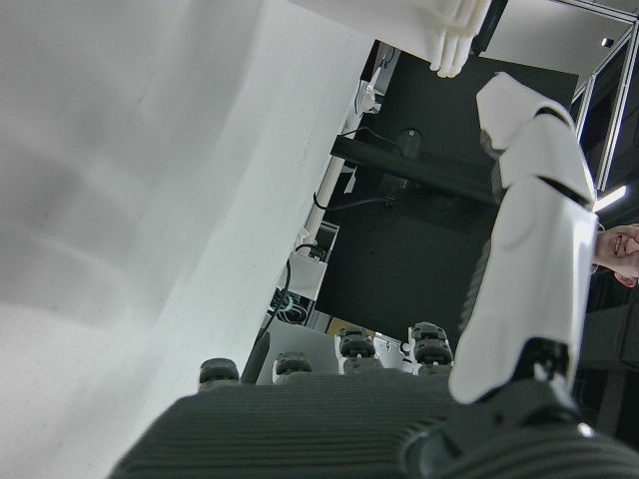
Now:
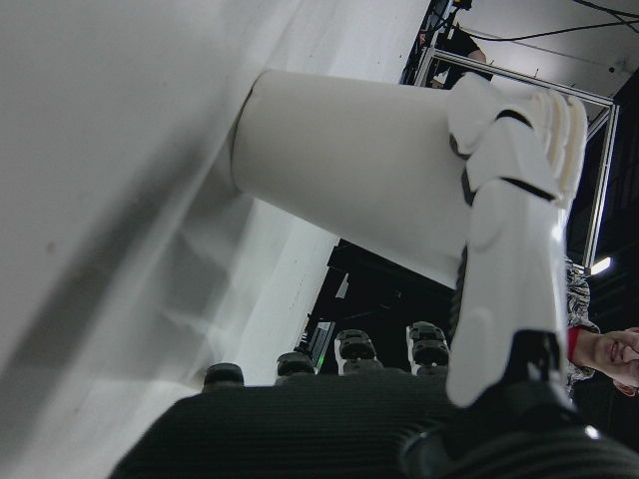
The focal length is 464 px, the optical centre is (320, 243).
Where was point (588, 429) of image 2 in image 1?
on the gripper
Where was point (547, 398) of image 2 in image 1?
on the gripper
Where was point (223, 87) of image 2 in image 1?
out of view
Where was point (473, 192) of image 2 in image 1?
on the gripper
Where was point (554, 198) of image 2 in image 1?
on the gripper
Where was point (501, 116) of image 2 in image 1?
on the gripper
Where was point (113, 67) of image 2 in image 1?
out of view
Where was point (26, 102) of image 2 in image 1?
out of view
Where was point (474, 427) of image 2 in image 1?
on the gripper
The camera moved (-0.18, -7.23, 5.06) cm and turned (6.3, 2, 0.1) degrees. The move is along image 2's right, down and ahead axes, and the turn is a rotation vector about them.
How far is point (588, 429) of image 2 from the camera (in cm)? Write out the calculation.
In image 1: it moves with the camera, so can't triangulate
Depth by eye: about 6.2 cm
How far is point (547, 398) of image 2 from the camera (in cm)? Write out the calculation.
In image 1: it moves with the camera, so can't triangulate
Depth by eye: about 6.2 cm
